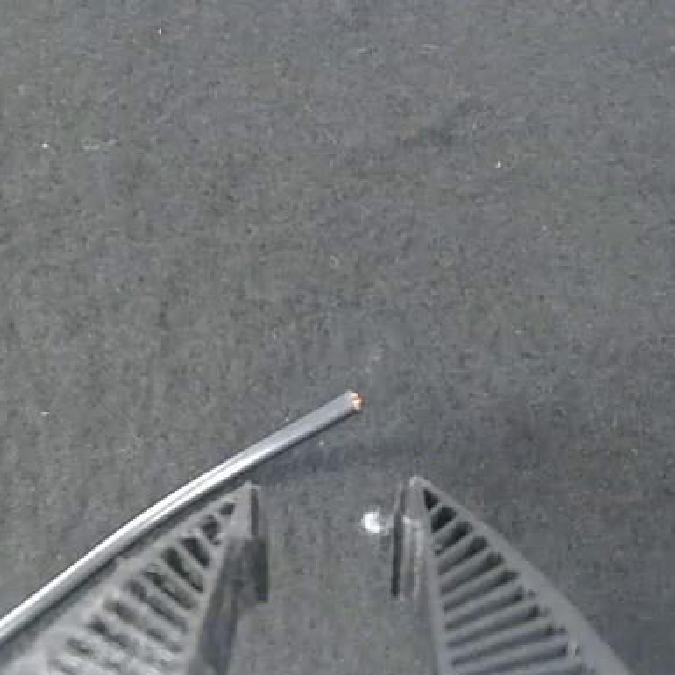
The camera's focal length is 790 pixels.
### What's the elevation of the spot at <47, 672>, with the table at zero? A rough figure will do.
0.09 m

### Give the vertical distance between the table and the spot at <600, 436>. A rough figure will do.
0.00 m

